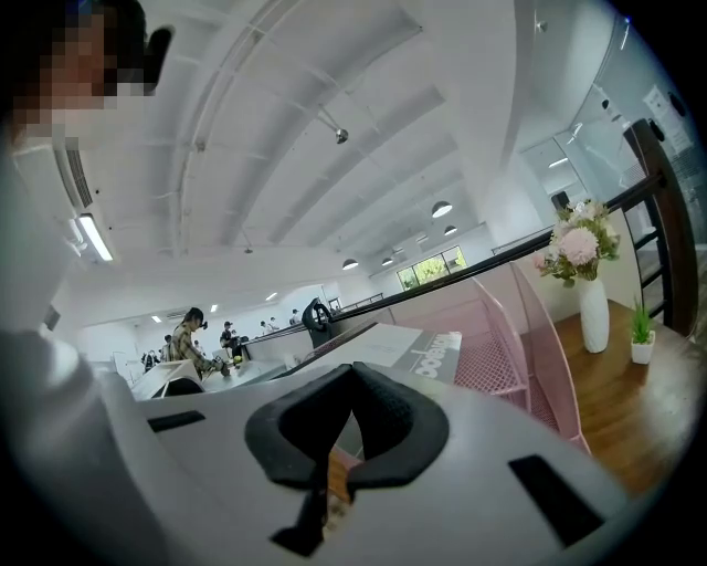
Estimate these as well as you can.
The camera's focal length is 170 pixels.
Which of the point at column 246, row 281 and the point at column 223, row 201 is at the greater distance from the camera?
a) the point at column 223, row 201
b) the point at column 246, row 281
b

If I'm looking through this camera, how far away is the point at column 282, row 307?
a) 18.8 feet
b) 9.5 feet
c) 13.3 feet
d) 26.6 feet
a

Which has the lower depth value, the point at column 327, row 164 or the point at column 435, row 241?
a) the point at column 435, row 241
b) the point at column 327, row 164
b

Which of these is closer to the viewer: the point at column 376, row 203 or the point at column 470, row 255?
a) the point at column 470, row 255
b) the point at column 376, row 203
b

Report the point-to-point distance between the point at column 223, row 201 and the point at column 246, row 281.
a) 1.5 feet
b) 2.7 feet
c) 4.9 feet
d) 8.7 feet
d

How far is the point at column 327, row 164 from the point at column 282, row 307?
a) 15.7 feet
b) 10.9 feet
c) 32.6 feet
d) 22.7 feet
a

